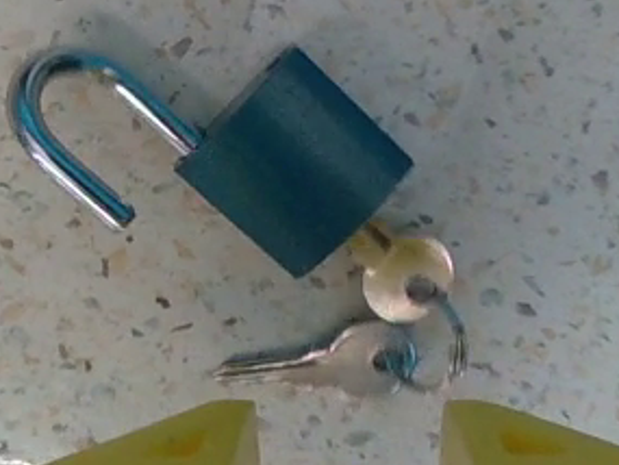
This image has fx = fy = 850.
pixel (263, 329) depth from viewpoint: 13 cm.
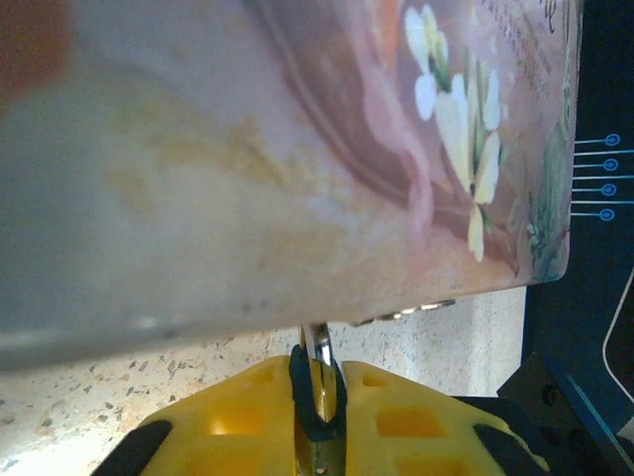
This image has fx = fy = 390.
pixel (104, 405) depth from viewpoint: 10 cm.
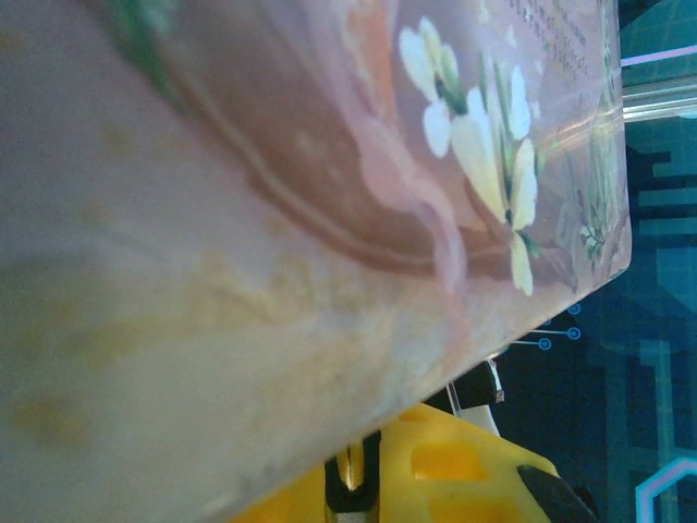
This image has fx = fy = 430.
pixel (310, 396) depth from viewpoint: 5 cm.
